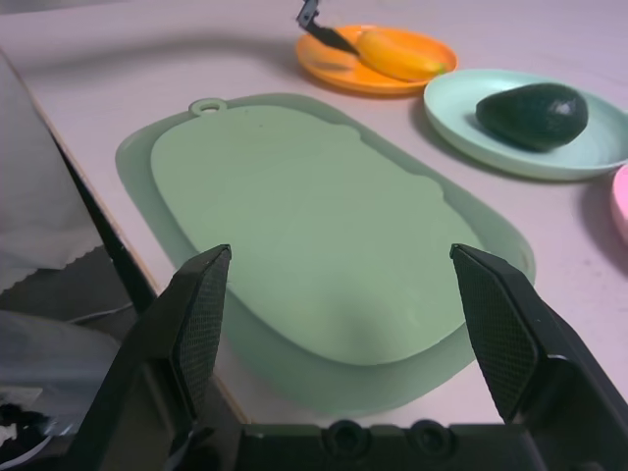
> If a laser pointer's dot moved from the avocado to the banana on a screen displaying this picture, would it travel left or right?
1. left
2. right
1
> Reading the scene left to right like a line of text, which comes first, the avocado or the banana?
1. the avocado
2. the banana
2
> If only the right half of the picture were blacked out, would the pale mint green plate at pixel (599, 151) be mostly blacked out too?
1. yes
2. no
1
